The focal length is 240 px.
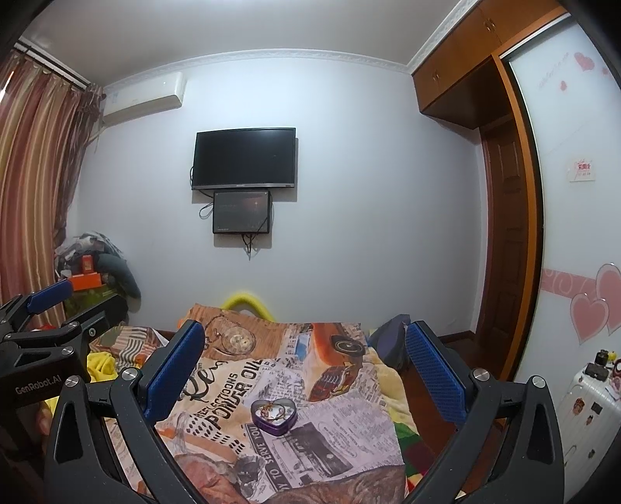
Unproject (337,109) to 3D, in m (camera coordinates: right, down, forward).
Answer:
(0.265, -1.142, 1.593)

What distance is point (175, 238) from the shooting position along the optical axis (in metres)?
1.607

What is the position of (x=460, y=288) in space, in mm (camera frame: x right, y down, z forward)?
(1415, 287, 1811)

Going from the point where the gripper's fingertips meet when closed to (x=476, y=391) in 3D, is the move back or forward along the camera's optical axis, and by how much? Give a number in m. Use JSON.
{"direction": "back", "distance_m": 0.070}

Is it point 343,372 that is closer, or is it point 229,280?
point 343,372

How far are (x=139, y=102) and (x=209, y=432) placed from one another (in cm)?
222.6

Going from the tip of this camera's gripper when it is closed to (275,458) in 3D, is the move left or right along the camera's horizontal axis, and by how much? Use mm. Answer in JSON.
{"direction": "left", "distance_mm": 51}

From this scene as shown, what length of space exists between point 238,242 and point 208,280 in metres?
0.358

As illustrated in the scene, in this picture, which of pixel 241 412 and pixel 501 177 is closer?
pixel 241 412

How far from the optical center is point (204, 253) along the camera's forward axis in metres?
1.635

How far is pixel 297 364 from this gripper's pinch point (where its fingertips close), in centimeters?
71.7

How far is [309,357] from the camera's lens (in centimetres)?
81.5

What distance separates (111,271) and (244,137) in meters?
1.381

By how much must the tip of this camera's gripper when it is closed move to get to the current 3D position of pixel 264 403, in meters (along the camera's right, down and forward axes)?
(-0.090, 0.304, 0.348)

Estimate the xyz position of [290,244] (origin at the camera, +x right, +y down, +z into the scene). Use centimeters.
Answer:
(-8.4, -8.6, 166.9)

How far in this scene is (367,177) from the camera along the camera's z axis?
1.659 metres

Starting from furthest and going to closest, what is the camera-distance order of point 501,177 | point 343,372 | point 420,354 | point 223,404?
point 501,177
point 343,372
point 223,404
point 420,354

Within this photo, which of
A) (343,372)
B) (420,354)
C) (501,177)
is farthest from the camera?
(501,177)

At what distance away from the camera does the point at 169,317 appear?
1656mm

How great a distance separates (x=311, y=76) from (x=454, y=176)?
1.480 meters

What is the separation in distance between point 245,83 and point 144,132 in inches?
36.97

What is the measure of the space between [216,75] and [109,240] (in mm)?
1633

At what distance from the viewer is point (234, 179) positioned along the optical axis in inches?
60.12

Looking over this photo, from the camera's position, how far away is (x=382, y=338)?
5.196 feet

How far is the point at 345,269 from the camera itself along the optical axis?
1.711m

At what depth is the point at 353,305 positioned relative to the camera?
1.743 m

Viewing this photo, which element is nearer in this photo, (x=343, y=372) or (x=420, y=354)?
(x=420, y=354)
